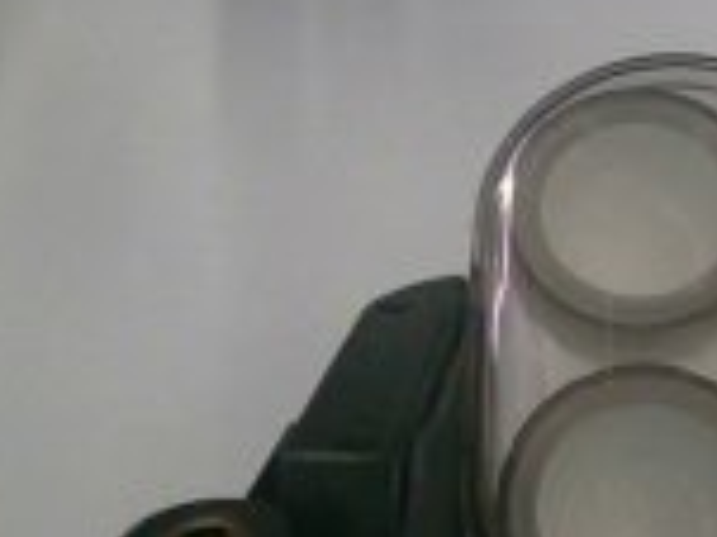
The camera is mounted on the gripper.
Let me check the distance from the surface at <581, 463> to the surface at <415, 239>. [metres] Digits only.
0.131

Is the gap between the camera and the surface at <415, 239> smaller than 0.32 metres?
Yep.

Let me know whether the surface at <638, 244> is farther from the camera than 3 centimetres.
Yep.

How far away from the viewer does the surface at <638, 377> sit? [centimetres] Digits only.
7.6

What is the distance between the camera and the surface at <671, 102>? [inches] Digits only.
3.4

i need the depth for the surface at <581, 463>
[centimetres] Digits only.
7.5

